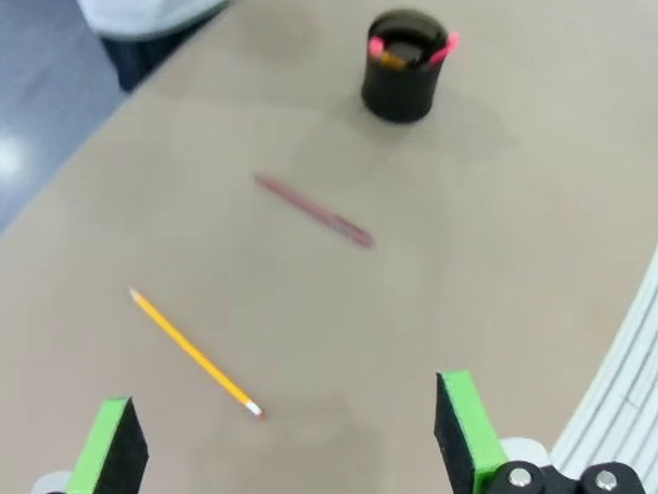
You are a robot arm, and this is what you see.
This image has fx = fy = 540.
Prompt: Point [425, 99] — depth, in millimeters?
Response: 559 mm

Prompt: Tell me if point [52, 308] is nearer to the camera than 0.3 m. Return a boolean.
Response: false

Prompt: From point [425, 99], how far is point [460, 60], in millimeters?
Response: 110 mm

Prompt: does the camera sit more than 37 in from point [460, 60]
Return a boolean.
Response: false

